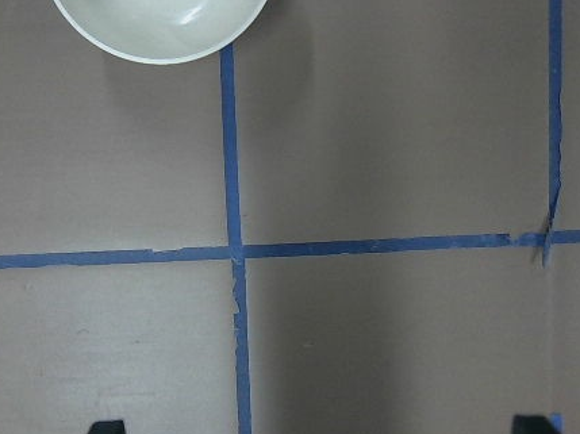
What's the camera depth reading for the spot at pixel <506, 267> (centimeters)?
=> 48
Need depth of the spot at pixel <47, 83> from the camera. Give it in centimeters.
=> 45
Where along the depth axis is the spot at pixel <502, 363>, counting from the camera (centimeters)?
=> 49
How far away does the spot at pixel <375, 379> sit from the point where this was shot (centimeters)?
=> 48
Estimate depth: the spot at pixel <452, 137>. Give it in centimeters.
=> 47
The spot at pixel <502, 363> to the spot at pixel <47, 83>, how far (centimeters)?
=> 40
